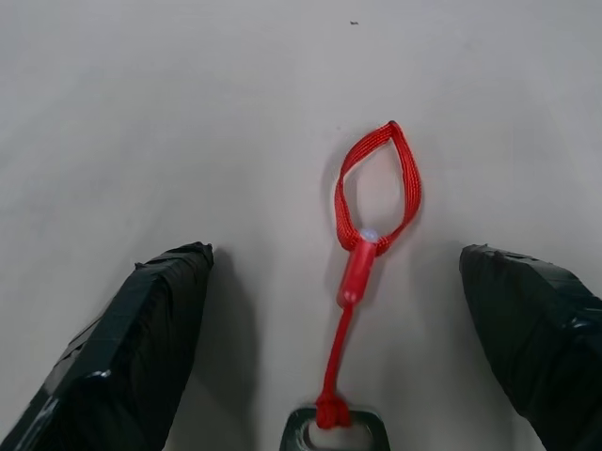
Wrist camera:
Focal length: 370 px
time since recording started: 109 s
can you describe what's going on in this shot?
a red cord with a loop at one end lies on a plain, pale surface, tied to a dark piece at the bottom edge of the view. two dark gripper fingers, which look wrapped in shiny tape, come in from the left and right with the cord between them.
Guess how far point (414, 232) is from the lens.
about 0.106 m
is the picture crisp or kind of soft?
it's a bit soft and grainy, though the main shapes are still easy to make out.
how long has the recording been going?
it's been going for 109 s.
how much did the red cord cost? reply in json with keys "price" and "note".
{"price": null, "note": "can't tell the price from a photo"}
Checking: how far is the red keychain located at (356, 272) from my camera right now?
about 0.092 m
